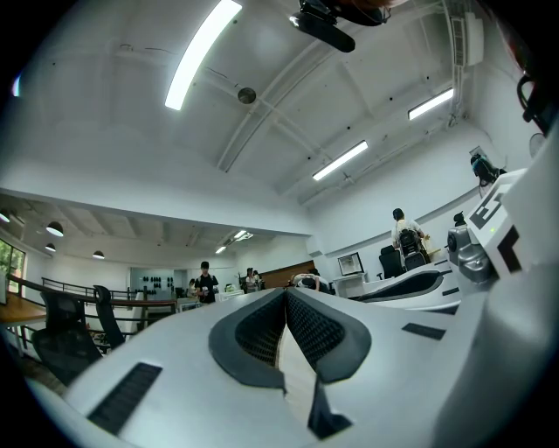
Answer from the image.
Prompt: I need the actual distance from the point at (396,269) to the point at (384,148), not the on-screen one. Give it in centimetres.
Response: roughly 265.7 cm

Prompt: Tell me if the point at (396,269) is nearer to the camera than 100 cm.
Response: no

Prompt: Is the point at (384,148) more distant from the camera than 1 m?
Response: yes

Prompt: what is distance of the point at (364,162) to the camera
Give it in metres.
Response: I'd say 2.698 m.

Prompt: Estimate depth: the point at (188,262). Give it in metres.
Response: 4.561 m or so.

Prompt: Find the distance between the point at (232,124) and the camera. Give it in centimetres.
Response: It's about 171.3 cm away.

